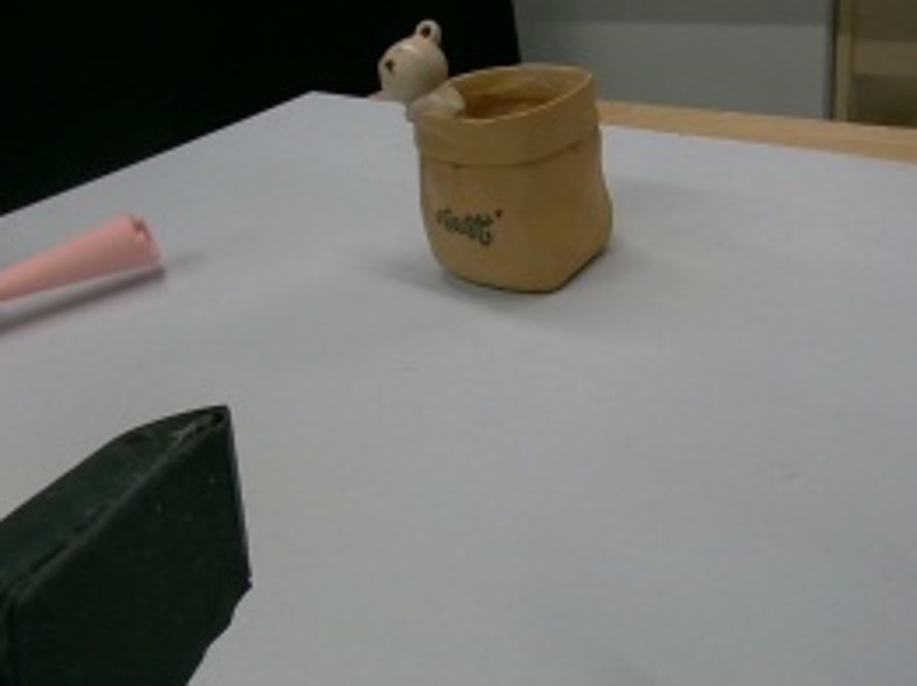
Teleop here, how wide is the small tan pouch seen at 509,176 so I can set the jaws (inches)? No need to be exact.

3in

